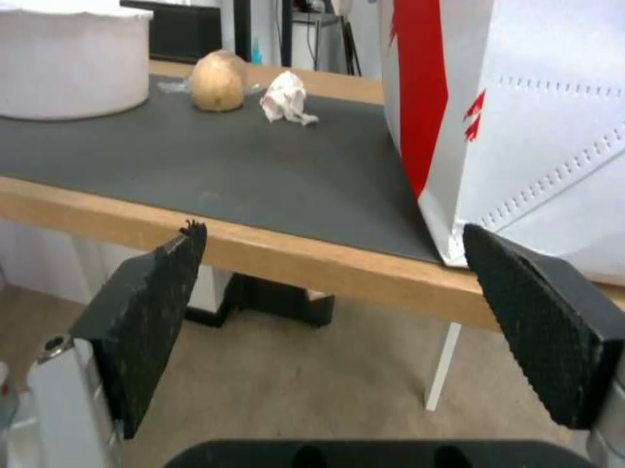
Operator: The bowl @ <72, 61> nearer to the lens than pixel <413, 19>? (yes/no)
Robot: no
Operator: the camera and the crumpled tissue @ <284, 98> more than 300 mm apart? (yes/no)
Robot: yes
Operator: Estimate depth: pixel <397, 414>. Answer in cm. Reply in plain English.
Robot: The camera sees pixel <397, 414> at a depth of 106.8 cm.
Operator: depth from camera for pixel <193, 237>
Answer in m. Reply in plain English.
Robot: The depth of pixel <193, 237> is 0.118 m.
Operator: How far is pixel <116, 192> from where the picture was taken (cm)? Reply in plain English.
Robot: From the lens, pixel <116, 192> is about 29.2 cm away.
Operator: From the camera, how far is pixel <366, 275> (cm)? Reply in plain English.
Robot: In this image, the depth of pixel <366, 275> is roughly 23.2 cm.
